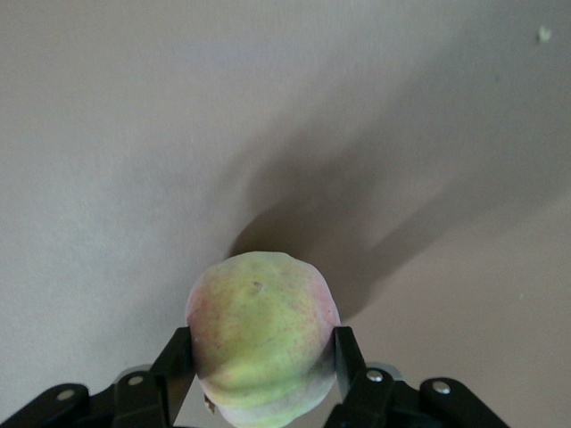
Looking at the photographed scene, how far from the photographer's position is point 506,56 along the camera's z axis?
5.83 inches

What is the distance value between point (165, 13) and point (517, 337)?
252 millimetres

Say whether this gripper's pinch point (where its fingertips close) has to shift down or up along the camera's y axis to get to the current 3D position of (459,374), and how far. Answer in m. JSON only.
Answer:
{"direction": "down", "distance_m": 0.039}

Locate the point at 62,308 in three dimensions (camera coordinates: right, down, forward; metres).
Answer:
(-0.135, 0.055, 0.204)

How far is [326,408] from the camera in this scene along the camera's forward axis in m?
0.222

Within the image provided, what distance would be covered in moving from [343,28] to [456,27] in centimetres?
4.8

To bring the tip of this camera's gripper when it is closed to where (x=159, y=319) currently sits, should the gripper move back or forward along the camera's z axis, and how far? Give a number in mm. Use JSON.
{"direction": "forward", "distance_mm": 41}

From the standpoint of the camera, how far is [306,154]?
0.167 metres

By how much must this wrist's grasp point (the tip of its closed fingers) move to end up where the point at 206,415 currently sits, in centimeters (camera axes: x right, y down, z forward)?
(-4.3, 7.3, 6.3)

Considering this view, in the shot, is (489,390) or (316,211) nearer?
(316,211)

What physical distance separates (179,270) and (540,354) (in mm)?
218

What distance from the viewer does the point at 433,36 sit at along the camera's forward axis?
0.480 feet

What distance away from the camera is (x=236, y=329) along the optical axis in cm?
13.2

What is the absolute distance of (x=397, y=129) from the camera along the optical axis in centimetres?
16.1

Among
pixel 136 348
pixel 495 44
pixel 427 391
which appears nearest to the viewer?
pixel 427 391

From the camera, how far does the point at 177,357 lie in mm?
130

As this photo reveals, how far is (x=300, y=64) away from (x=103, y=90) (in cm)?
9.2

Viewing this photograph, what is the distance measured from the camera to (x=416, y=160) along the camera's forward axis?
0.166m

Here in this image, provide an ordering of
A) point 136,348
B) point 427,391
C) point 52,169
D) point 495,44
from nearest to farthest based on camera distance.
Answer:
point 427,391, point 495,44, point 52,169, point 136,348

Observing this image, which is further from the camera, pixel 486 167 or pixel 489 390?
pixel 489 390

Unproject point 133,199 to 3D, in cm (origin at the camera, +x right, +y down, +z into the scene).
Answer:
(-8.0, -0.8, 17.8)

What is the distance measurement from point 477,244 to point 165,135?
16.8 centimetres

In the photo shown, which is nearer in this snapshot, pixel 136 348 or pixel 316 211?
pixel 316 211

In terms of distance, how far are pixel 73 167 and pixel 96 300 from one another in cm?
8.0

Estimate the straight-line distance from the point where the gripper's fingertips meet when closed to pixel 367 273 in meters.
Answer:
0.066

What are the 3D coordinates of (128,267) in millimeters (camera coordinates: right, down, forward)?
(-90, 30, 193)

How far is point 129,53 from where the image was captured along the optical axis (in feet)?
0.503
